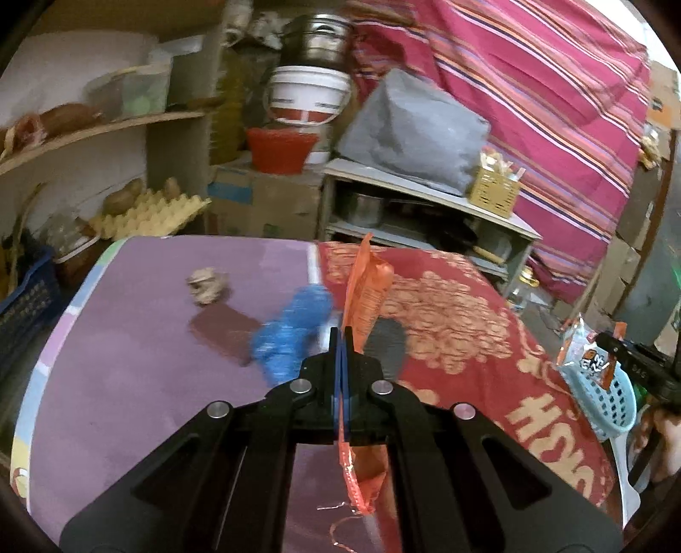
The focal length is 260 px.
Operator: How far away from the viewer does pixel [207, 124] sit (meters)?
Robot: 0.574 meters
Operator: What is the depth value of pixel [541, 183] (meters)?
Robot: 0.927 meters
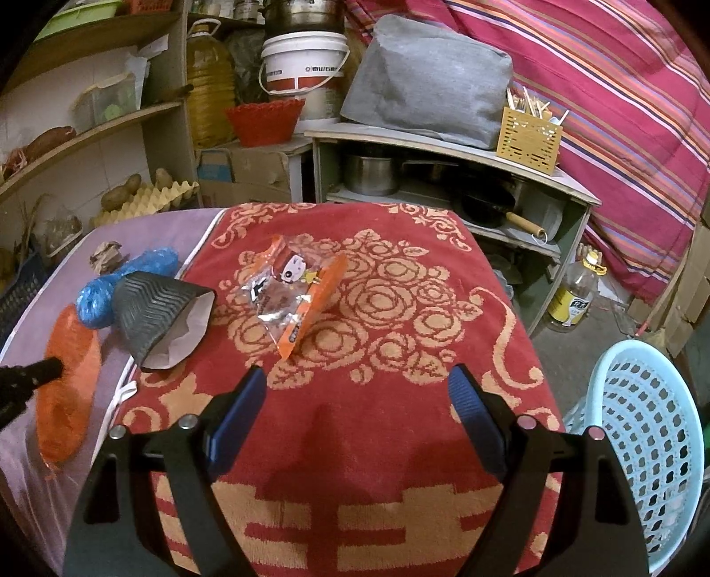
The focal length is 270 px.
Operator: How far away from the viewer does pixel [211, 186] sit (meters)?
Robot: 0.674 meters
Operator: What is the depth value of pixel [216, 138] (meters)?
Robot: 0.714 meters
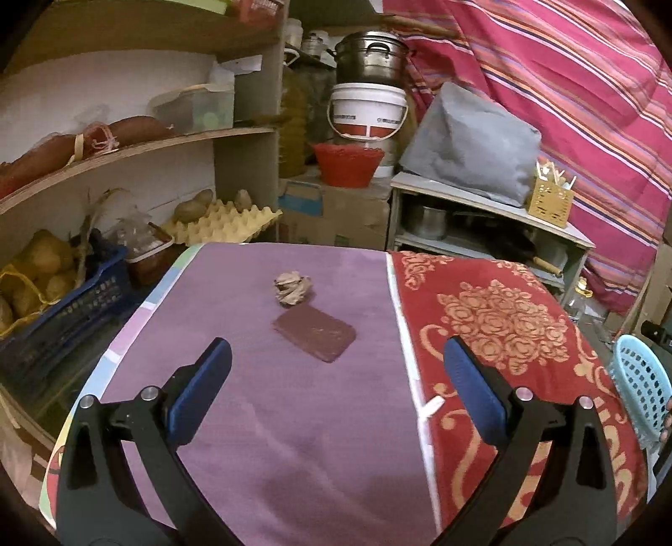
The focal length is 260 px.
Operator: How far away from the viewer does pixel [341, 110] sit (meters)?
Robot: 0.857 meters
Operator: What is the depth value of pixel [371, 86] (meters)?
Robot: 0.756 meters
